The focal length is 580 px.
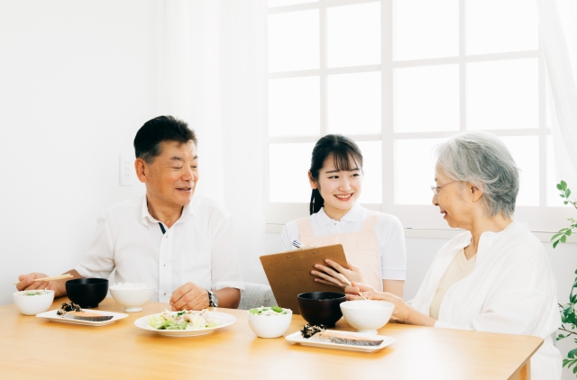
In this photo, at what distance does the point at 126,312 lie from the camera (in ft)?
5.97

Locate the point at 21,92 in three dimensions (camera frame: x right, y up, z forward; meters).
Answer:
(-1.07, 0.39, 2.33)

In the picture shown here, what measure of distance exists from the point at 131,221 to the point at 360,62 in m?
1.43

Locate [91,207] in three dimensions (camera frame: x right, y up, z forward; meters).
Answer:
(-0.91, -0.08, 2.68)

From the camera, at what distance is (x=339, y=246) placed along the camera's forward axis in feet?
5.82

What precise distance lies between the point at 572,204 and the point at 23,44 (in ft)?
7.51

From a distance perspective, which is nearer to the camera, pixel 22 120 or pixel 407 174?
pixel 22 120

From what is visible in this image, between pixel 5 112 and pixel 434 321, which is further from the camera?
pixel 5 112

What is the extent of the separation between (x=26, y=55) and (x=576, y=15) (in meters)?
2.20

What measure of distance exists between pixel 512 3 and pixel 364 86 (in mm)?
786

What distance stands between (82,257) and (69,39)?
98cm

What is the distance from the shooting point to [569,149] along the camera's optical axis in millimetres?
2285

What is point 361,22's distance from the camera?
3006mm

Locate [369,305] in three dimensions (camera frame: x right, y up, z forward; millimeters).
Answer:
(217, -311, 1566)

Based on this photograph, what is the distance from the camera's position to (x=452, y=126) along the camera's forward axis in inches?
110

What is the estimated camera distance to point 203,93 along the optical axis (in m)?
3.07

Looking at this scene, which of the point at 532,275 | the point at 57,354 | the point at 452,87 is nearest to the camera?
the point at 57,354

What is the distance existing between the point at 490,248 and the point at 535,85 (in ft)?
3.78

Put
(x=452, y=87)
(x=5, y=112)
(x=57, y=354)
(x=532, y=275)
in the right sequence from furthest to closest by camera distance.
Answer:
(x=452, y=87)
(x=5, y=112)
(x=532, y=275)
(x=57, y=354)

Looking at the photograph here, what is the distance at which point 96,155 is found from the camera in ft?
8.86

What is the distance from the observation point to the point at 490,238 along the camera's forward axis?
5.93ft

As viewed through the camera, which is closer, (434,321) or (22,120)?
(434,321)

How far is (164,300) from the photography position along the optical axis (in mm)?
2305
